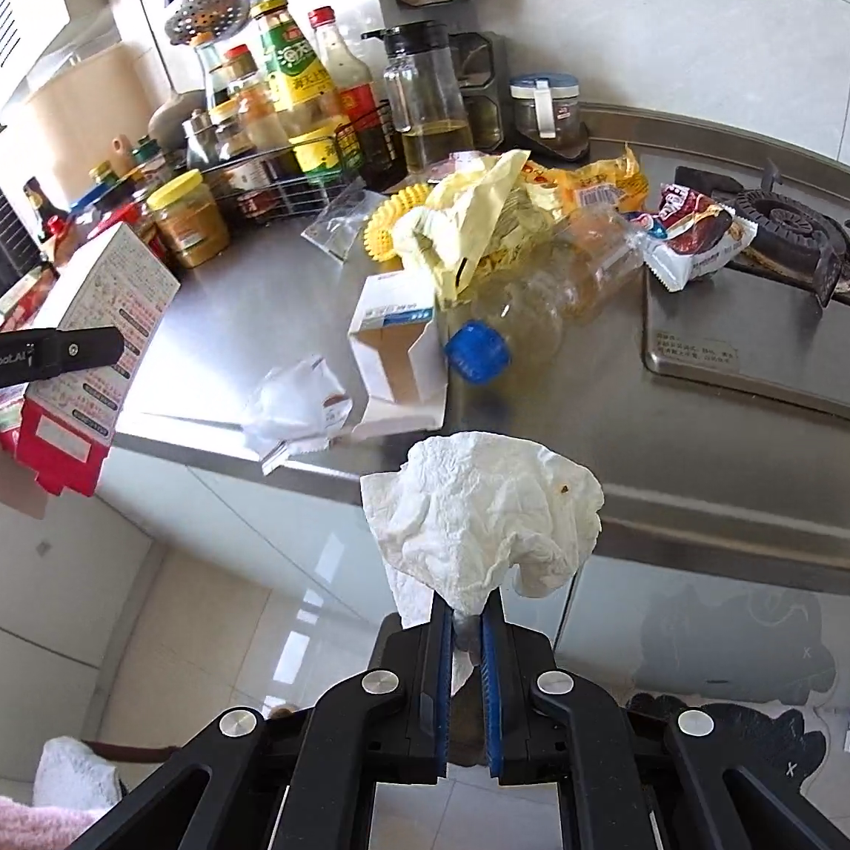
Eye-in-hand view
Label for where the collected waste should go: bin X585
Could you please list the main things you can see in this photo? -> There are sauce bottles, jars, a glass pitcher, boxes, food wrappers, a clear plastic bottle and a crumpled white paper towel held in a gripper.
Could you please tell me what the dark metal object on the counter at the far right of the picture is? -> A stove burner
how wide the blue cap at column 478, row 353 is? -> 31 millimetres
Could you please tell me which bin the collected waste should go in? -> Bin X585
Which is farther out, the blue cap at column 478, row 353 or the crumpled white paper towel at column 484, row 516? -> The blue cap
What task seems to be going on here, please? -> Clearing rubbish off a kitchen counter
